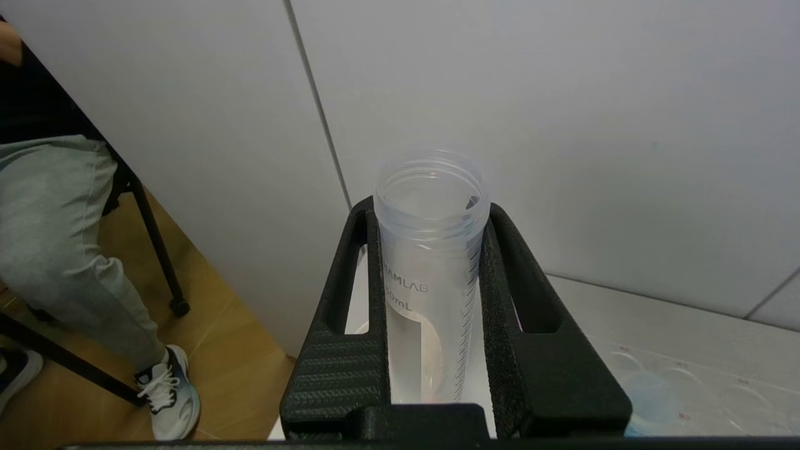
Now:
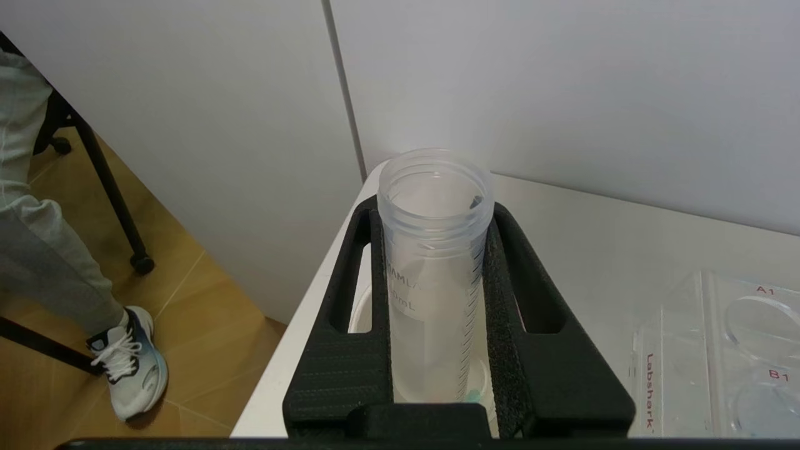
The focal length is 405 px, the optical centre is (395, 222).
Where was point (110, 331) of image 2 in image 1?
[154, 367]
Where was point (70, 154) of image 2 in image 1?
[118, 208]
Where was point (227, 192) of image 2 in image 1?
[261, 256]
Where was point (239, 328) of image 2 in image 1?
[264, 365]
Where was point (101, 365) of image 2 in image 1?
[145, 397]
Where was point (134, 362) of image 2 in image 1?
[172, 395]
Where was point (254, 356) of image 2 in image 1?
[276, 390]
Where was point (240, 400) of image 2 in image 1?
[264, 430]
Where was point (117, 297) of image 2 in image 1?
[159, 337]
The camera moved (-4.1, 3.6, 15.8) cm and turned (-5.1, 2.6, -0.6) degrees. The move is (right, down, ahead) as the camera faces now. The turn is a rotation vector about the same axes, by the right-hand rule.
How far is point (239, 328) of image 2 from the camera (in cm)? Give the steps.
Match in image 1: (264, 365)
Lens distortion: small
With the camera's turn undone = (264, 365) rotated by (5.1, -2.6, 0.6) degrees = (246, 326)
Disparity in x = 246 - 239 = 7 px, too small to triangulate
Depth ≈ 114.0 cm
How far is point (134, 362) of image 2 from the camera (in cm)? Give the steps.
Match in image 1: (172, 395)
Lens distortion: small
With the camera's turn undone = (172, 395) rotated by (5.1, -2.6, 0.6) degrees = (154, 355)
Disparity in x = 154 - 134 = 20 px
Pixels from centre = 154 - 395 = -241 px
Depth = (focal length * move right - pixels from centre * move ahead) / disparity = (405 * (-4.1) - (-241) * 15.8) / 20 = (-1660.5 - (-3807.8)) / 20 = 2147.3 / 20 = 107.4 cm
